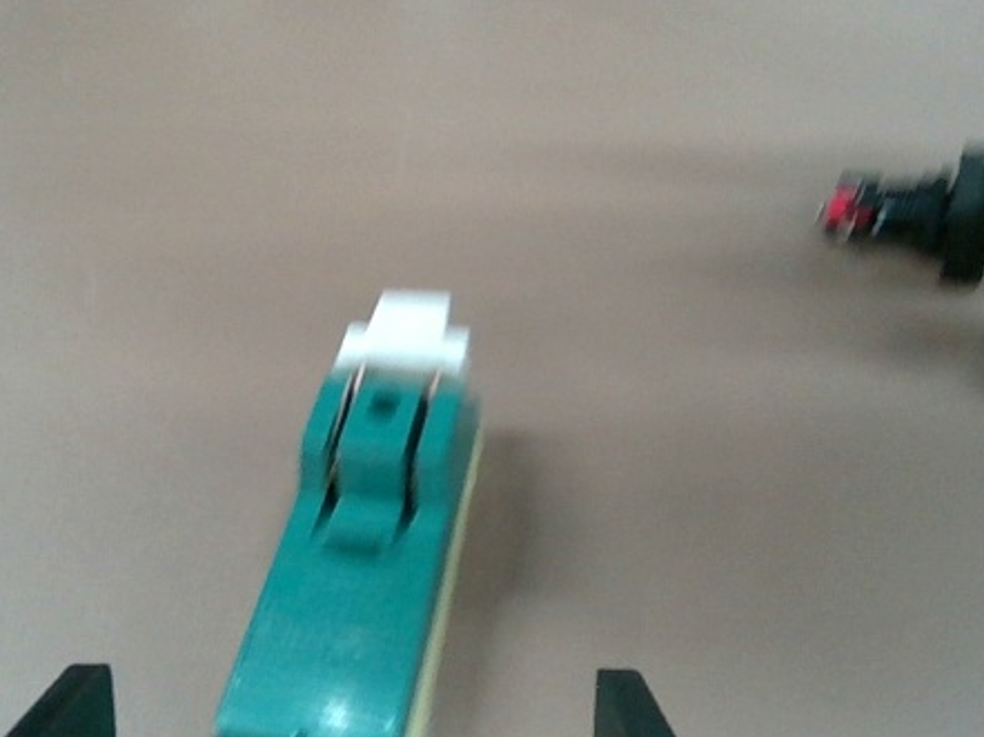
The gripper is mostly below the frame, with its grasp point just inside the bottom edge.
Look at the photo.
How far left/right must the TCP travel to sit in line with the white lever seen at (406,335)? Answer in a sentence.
The side offset from the fingertips to the white lever seen at (406,335) works out to 10 mm to the right.
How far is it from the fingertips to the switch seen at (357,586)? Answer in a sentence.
The distance from the fingertips to the switch seen at (357,586) is 57 mm.
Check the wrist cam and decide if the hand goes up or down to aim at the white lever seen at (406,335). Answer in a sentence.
In this camera frame, the fingers aim at the white lever seen at (406,335) once they move up.
